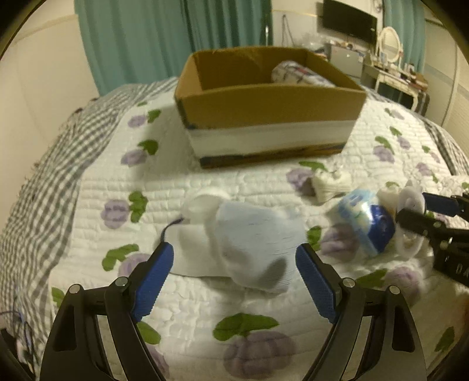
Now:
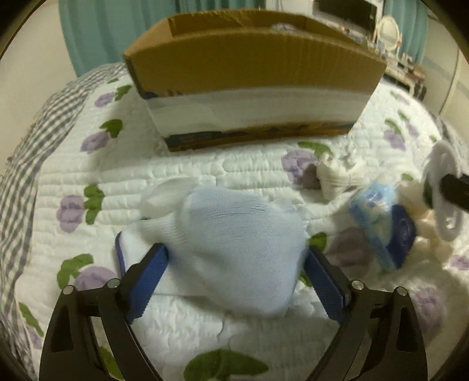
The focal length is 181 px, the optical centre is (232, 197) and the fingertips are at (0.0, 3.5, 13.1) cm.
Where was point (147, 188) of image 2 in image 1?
[186, 195]
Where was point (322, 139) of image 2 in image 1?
[319, 158]
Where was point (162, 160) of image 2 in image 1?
[197, 175]
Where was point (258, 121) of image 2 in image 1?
[269, 147]
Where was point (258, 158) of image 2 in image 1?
[269, 174]
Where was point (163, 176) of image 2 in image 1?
[198, 187]
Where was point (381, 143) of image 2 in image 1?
[370, 158]
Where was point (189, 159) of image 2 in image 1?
[218, 175]
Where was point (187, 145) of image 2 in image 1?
[215, 164]
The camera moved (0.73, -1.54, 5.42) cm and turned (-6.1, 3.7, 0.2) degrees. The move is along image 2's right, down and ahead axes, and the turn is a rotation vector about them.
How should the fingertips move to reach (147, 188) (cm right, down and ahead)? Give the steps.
Same point in image 1: (186, 195)
Lens distortion: too large to triangulate
Depth ~ 14.4 cm
Right of the camera ~ -7.3 cm
Down from the camera ~ -0.8 cm
From the fingertips = (right, down, depth) - fingertips = (-7.3, -0.8, 14.4) - (0.0, 3.5, 13.1) = (-7.3, -4.3, 1.3) cm
If I closed now, would that point be between the fingertips? no
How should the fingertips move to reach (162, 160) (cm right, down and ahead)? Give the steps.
Same point in image 1: (197, 175)
Lens distortion: too large to triangulate
Depth ~ 15.5 cm
Right of the camera ~ -6.4 cm
Down from the camera ~ -3.3 cm
From the fingertips = (right, down, depth) - fingertips = (-6.4, -3.3, 15.5) - (0.0, 3.5, 13.1) = (-6.4, -6.8, 2.4) cm
If I closed now, would that point be between the fingertips? no
